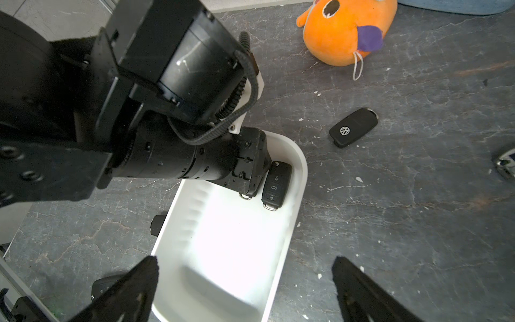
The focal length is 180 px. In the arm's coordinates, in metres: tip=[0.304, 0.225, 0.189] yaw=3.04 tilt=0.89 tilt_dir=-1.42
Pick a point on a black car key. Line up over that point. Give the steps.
Black car key: at (360, 122)
Where the gripper would land: (279, 252)
Gap right in the picture ~ 0.119 m
Gap up in the picture ~ 0.159 m
Picture right, in the arm's axes = (cos(yaw), sin(yaw)) = (cos(3.04), sin(3.04)) = (-0.995, 0.101)
Picture up, in the arm's axes = (-sin(yaw), cos(yaw)) = (-0.101, -0.995)
Move = gap right * picture right + gap up * picture up = 0.119 * (-0.995, 0.101) + 0.159 * (-0.101, -0.995) = (-0.134, -0.146) m
Target = tip + move = (0.304, 0.225) + (-0.134, -0.146) = (0.170, 0.079) m
Length of the move = sqrt((-0.134)**2 + (-0.146)**2) = 0.198 m
Lined up already (within 0.02 m)? 0.198 >= 0.02, so no
